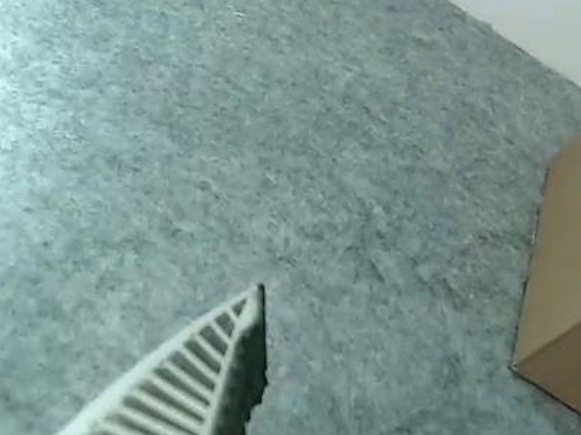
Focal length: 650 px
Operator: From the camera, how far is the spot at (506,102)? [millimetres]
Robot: 400 millimetres
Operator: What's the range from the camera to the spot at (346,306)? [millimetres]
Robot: 255 millimetres
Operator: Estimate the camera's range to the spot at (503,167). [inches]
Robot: 13.9 inches
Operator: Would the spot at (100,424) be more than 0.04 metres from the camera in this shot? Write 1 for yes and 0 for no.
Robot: 1
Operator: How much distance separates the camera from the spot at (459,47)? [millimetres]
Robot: 418 millimetres
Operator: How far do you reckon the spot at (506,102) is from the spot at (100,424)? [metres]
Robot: 0.363 metres
